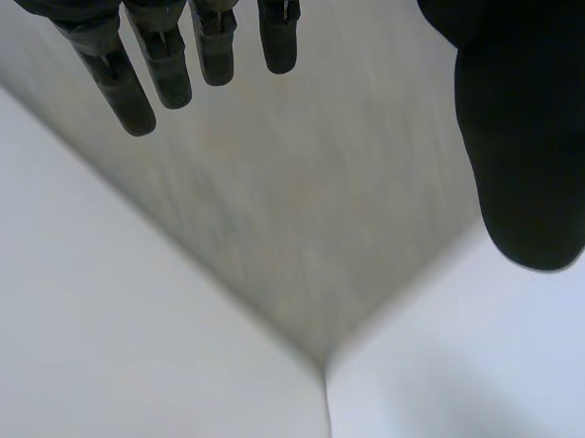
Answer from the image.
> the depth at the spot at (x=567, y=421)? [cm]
31.7cm
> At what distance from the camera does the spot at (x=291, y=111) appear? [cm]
61.7cm
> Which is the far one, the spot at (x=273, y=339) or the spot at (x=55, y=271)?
The spot at (x=273, y=339)
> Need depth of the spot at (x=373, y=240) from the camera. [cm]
66.5cm
